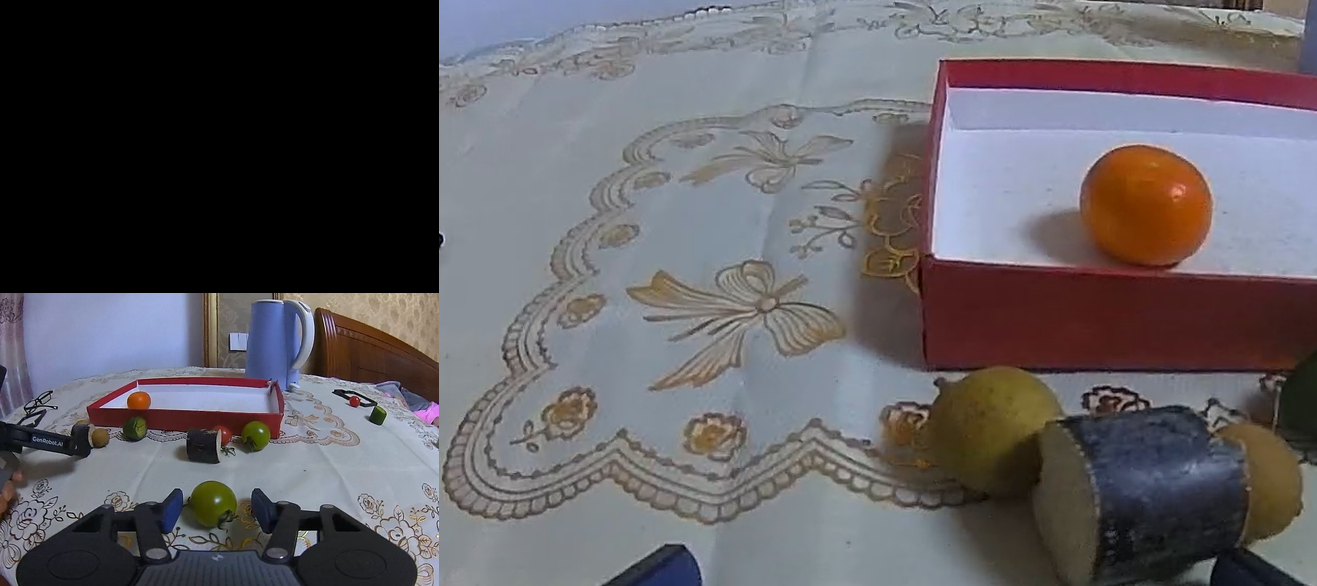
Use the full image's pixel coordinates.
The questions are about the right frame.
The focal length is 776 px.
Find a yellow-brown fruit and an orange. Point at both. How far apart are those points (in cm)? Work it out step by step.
Yellow-brown fruit: pixel (990, 428), depth ~ 16.4 cm
Orange: pixel (1144, 207), depth ~ 23.4 cm
Offset in the image plane ~ 8.2 cm
Depth offset = 23.4 - 16.4 = 7.0 cm
Distance = sqrt(offset in the image plane**2 + depth offset**2) = sqrt(8.2**2 + 7.0**2) = 10.8 cm
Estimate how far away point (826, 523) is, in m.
0.166
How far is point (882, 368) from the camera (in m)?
0.209
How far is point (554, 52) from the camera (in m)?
0.536
